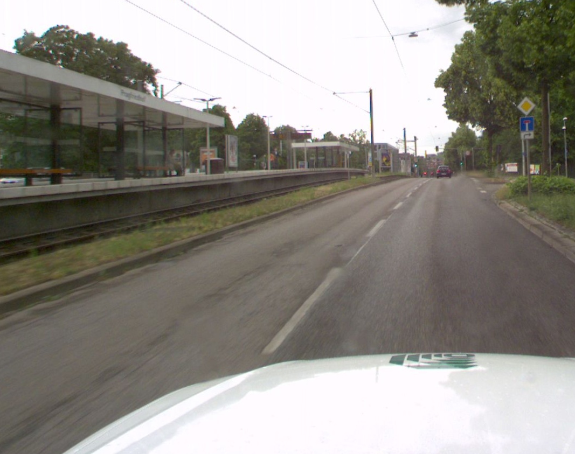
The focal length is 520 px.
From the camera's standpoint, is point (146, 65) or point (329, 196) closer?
point (329, 196)

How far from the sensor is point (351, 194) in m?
25.7

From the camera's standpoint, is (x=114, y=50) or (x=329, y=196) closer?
(x=329, y=196)

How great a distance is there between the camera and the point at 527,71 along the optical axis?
15.6 m

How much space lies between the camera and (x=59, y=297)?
723 cm

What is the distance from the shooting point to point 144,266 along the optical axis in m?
9.03

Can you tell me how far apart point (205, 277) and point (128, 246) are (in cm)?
228

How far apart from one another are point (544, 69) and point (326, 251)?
34.9 feet

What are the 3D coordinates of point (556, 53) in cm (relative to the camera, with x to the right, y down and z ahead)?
(775, -490, 1335)

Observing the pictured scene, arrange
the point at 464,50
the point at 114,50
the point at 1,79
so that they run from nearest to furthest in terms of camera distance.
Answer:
the point at 1,79, the point at 464,50, the point at 114,50

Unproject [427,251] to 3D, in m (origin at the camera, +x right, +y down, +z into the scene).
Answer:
(2.30, 0.42, 8.34)

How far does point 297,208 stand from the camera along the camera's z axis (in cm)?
1768

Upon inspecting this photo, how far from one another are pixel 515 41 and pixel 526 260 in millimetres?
9913

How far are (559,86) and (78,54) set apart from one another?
163ft

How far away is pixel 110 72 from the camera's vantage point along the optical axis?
55.0 meters

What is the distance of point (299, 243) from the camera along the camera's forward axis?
1015cm

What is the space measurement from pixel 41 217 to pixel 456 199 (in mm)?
12825

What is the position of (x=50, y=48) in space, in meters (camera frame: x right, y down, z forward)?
(-21.28, -16.91, 54.97)

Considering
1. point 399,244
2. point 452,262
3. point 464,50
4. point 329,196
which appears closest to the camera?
point 452,262

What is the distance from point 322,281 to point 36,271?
3.72m

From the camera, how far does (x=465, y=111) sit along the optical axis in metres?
35.2

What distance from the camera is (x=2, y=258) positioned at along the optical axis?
9.80 m

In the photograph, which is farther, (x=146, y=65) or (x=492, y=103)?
(x=146, y=65)
